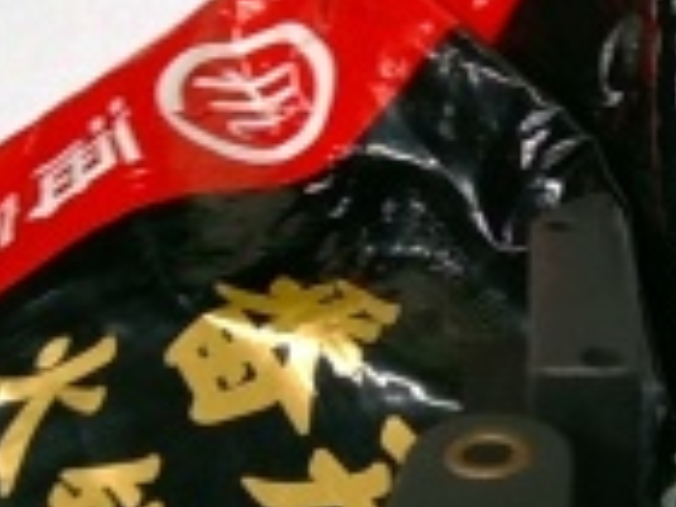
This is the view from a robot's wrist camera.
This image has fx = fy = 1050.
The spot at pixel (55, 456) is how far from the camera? approximately 11.5 centimeters
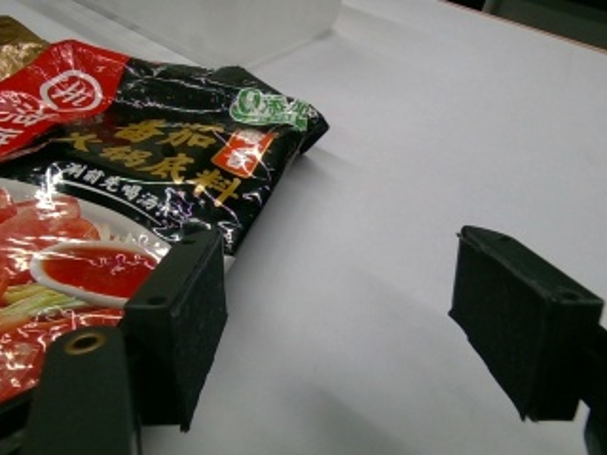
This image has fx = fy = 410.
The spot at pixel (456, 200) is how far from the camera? approximately 20.5 centimeters
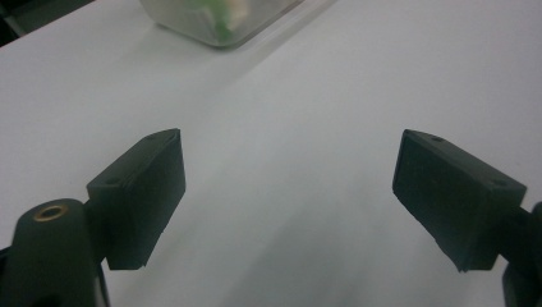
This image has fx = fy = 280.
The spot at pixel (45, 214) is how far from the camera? approximately 6.7 centimeters
